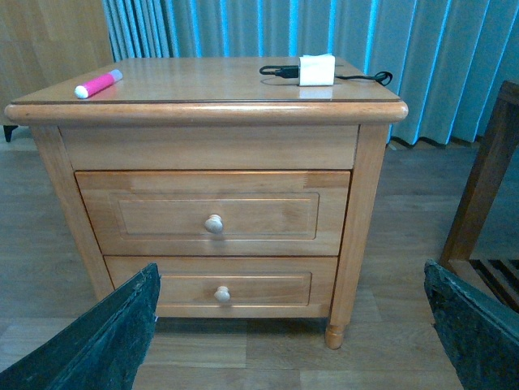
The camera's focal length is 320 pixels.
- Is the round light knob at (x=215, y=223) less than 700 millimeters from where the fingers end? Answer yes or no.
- yes
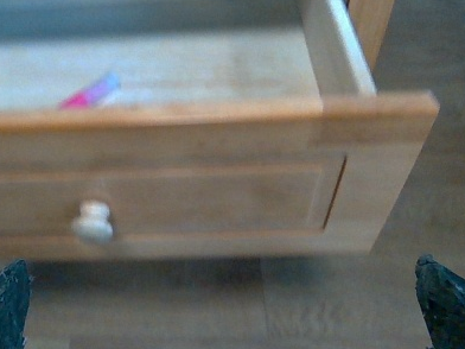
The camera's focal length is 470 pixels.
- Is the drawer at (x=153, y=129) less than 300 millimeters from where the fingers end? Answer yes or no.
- yes
